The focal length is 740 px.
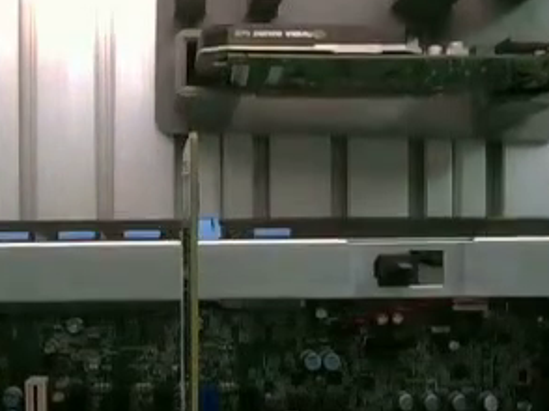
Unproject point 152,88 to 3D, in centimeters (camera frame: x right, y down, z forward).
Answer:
(-6.2, -5.9, 37.6)

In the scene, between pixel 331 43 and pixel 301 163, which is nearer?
pixel 331 43

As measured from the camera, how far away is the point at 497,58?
316 mm

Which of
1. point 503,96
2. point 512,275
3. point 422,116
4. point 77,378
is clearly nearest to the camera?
point 512,275

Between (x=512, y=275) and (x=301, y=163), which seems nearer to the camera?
(x=512, y=275)

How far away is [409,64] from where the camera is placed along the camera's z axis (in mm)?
317

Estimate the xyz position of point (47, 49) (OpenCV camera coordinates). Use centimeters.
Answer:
(-11.5, -8.0, 37.0)

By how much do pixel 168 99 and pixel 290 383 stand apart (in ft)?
0.503

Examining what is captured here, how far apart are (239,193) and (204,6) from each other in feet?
0.303

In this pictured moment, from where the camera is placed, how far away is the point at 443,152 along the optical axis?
399 mm

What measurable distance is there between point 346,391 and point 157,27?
8.01 inches

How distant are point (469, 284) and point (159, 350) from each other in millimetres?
178

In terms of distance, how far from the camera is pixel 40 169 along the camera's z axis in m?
0.363

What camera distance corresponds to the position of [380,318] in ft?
1.165

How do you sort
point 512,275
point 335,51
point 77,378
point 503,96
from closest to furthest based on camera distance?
point 512,275 → point 335,51 → point 77,378 → point 503,96

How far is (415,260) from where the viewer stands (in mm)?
217

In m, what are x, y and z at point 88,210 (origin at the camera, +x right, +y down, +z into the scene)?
(-0.094, 0.002, 0.365)

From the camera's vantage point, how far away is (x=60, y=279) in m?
0.200

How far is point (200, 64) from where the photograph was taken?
12.68 inches

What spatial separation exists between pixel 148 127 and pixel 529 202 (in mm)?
199

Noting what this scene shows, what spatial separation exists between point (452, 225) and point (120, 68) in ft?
0.599

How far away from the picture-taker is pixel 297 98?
36.6cm

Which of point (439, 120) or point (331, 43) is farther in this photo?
point (439, 120)
